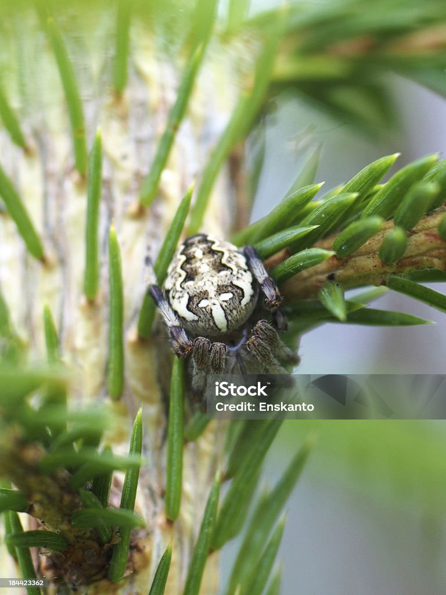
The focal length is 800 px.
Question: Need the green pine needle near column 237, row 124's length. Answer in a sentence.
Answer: I'd say 1.9 centimeters.

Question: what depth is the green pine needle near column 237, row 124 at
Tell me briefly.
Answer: Looks like 6.3 centimeters.

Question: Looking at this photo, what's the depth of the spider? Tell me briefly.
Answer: Around 5.3 centimeters.

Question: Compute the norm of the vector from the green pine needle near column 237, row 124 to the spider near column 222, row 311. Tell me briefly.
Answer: 1.8 centimeters

